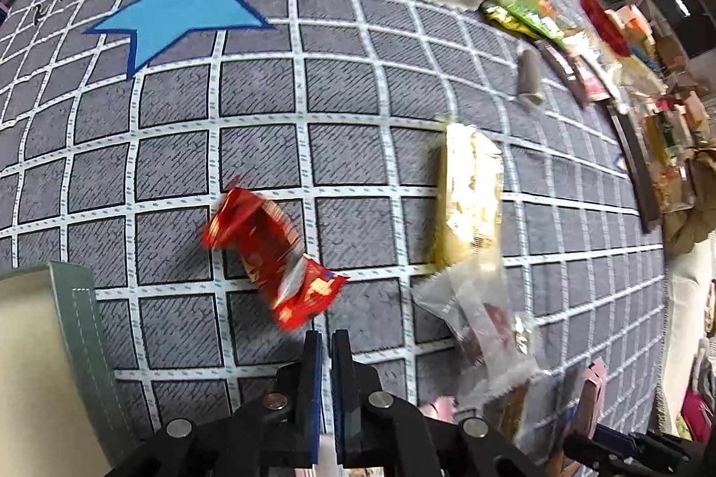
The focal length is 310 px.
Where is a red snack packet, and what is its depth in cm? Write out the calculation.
Location: (277, 253)
Opposite edges: (219, 205), (322, 313)
Apparent size = √((322 − 219)² + (313 − 205)²) = 149 px
True size ≈ 5.6 cm
Depth = focal length × true size ÷ apparent size = 310 × 5.6 ÷ 149 = 11.7 cm
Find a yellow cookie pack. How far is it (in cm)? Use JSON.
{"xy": [470, 191], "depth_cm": 12.7}
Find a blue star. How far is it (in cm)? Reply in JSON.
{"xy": [180, 16], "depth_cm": 11.1}
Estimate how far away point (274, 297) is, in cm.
10.9
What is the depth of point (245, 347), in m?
0.111
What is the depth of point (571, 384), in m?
0.154
